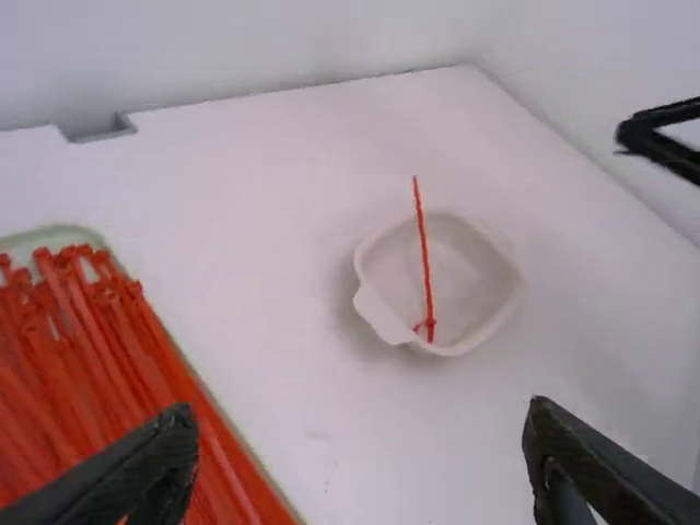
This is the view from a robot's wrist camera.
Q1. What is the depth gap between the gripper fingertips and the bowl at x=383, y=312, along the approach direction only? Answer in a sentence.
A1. The gripper's remaining advance to be level with the bowl at x=383, y=312 is 23.7 cm.

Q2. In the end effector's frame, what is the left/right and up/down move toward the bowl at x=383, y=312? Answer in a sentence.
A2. Aligning the claw with the bowl at x=383, y=312 in the gripper frame takes 2.0 cm to the right and 12.1 cm down.

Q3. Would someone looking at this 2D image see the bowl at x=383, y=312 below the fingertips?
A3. No.

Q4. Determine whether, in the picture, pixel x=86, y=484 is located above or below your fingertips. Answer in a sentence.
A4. Pixel x=86, y=484 appears below the fingertips in the picture.

